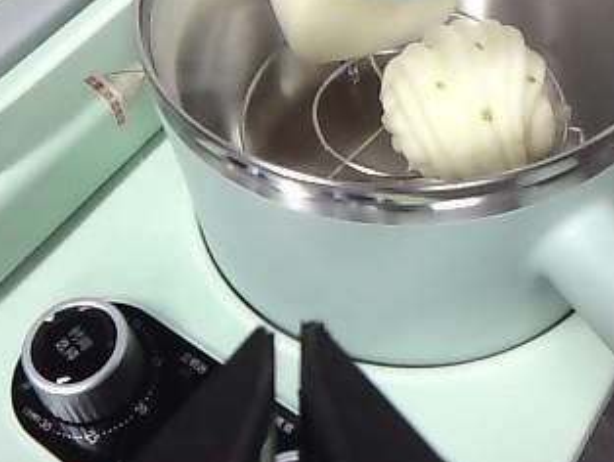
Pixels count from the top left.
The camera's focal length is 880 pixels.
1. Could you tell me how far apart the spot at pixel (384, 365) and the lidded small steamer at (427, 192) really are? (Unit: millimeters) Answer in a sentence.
I'd say 89mm.
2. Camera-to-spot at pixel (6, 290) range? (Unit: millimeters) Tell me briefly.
Depth: 307mm.
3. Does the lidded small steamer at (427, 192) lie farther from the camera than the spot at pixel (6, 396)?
nope
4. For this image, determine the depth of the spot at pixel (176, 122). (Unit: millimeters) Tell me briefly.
Around 234mm.
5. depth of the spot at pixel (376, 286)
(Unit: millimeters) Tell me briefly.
Around 241mm.
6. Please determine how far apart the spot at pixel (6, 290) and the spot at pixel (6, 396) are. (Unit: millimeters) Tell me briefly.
Roughly 40mm in a straight line.
